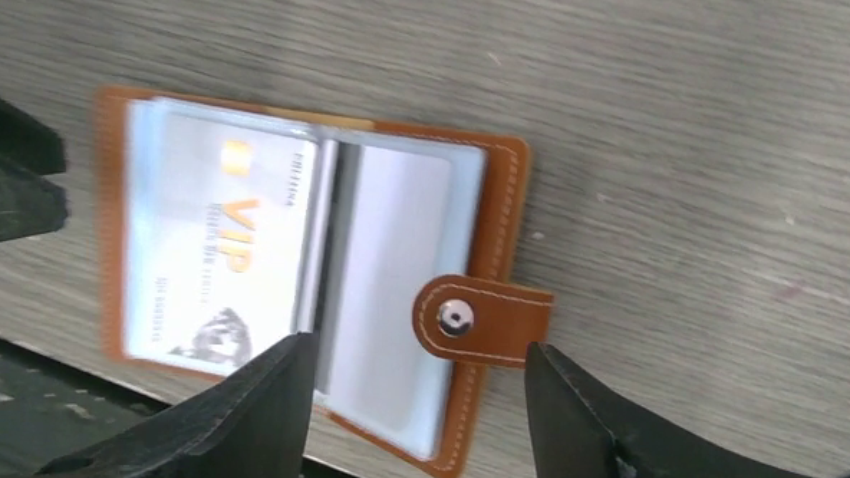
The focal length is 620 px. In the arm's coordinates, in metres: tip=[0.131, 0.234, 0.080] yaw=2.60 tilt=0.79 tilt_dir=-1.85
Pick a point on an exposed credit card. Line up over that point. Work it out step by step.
Exposed credit card: pixel (221, 168)
Where the gripper would land: (468, 312)
Error right in the image ≈ -0.085 m
Error up in the image ≈ 0.049 m
Image right, in the arm's axes = (cos(yaw), sin(yaw)) = (cos(2.60), sin(2.60)) = (-0.857, 0.516)
Image up, in the arm's axes = (-sin(yaw), cos(yaw)) = (-0.516, -0.857)
Move = error right * image right + error up * image up = -0.085 * (-0.857, 0.516) + 0.049 * (-0.516, -0.857) = (0.048, -0.086) m
Target = tip + move = (0.131, 0.234) + (0.048, -0.086) = (0.179, 0.148) m
Distance to move = sqrt(0.048^2 + (-0.086)^2) = 0.098 m
Lined up already (within 0.02 m)? 0.098 >= 0.02, so no
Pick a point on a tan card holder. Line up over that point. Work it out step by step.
Tan card holder: pixel (517, 316)
Where the gripper would land: (468, 312)
Error right in the image ≈ 0.022 m
Error up in the image ≈ 0.006 m
Image right, in the arm's axes = (cos(yaw), sin(yaw)) = (cos(2.60), sin(2.60)) = (-0.857, 0.516)
Image up, in the arm's axes = (-sin(yaw), cos(yaw)) = (-0.516, -0.857)
Move = error right * image right + error up * image up = 0.022 * (-0.857, 0.516) + 0.006 * (-0.516, -0.857) = (-0.022, 0.006) m
Target = tip + move = (0.131, 0.234) + (-0.022, 0.006) = (0.109, 0.240) m
Distance to move = sqrt((-0.022)^2 + 0.006^2) = 0.023 m
Lined up already (within 0.02 m)? 0.023 >= 0.02, so no
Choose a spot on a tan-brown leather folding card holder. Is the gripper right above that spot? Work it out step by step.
Tan-brown leather folding card holder: pixel (293, 220)
Where the gripper would land: (468, 312)
Error right in the image ≈ -0.059 m
Error up in the image ≈ 0.031 m
Image right, in the arm's axes = (cos(yaw), sin(yaw)) = (cos(2.60), sin(2.60)) = (-0.857, 0.516)
Image up, in the arm's axes = (-sin(yaw), cos(yaw)) = (-0.516, -0.857)
Move = error right * image right + error up * image up = -0.059 * (-0.857, 0.516) + 0.031 * (-0.516, -0.857) = (0.035, -0.057) m
Target = tip + move = (0.131, 0.234) + (0.035, -0.057) = (0.166, 0.177) m
Distance to move = sqrt(0.035^2 + (-0.057)^2) = 0.067 m
Lined up (within 0.02 m)? 0.067 >= 0.02, so no
